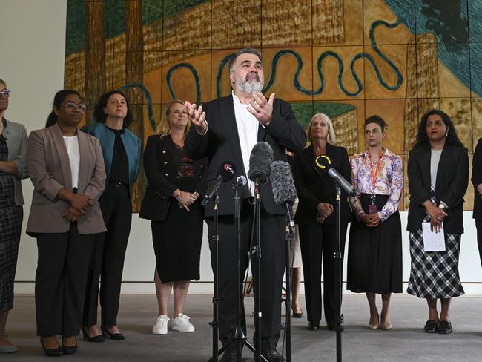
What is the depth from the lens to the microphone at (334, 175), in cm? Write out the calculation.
Opposite edges: (317, 156), (355, 194)
Actual span across the line of sight: about 27.5 cm
Apparent span = sqrt((355 - 317)^2 + (194 - 156)^2) = 54 px
Focal length: about 640 px
Distance from the camera = focal length * actual span / apparent span = 640 * 27.5 / 54 = 325.9 cm
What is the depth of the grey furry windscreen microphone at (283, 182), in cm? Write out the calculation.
Opposite edges: (277, 160), (286, 203)
Actual span across the line of sight: about 20.0 cm
Apparent span = sqrt((286 - 277)^2 + (203 - 160)^2) = 44 px
Distance from the camera = focal length * actual span / apparent span = 640 * 20.0 / 44 = 290.9 cm
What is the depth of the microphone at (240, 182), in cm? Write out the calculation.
Opposite edges: (234, 183), (248, 183)
Actual span across the line of sight: about 6.7 cm
Apparent span = 248 - 234 = 14 px
Distance from the camera = focal length * actual span / apparent span = 640 * 6.7 / 14 = 306.3 cm
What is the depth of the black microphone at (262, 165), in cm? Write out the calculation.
Opposite edges: (266, 141), (255, 183)
Actual span across the line of sight: about 19.9 cm
Apparent span = sqrt((266 - 255)^2 + (183 - 141)^2) = 43 px
Distance from the camera = focal length * actual span / apparent span = 640 * 19.9 / 43 = 296.2 cm
